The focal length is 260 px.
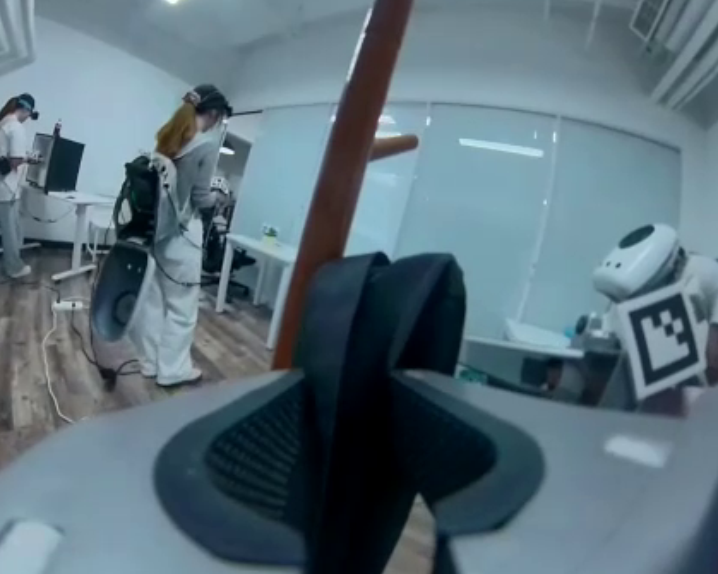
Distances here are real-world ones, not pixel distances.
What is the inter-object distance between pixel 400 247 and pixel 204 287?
2.273 metres

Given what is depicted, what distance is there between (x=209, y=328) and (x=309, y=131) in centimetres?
233.1

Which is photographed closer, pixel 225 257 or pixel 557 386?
pixel 557 386

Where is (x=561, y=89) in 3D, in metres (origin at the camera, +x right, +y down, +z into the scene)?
(1.778, -1.617, 1.508)

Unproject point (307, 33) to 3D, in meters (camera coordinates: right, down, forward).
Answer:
(-0.668, -3.367, 2.443)

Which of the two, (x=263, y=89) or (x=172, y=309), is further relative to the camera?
(x=263, y=89)

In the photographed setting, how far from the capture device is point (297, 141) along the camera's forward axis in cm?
265.3

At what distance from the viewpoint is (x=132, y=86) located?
1987 mm

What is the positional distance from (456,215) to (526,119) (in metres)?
1.056

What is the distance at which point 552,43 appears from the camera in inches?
56.29

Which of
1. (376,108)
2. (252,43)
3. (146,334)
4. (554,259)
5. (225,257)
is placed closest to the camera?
(376,108)

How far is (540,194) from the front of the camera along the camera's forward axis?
1.734m

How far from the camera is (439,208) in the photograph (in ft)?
6.826

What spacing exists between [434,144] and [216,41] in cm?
369.1

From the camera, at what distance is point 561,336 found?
5.576 feet

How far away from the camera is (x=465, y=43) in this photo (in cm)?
177.1

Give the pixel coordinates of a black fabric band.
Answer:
[372, 417]

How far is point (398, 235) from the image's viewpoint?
2.248 metres
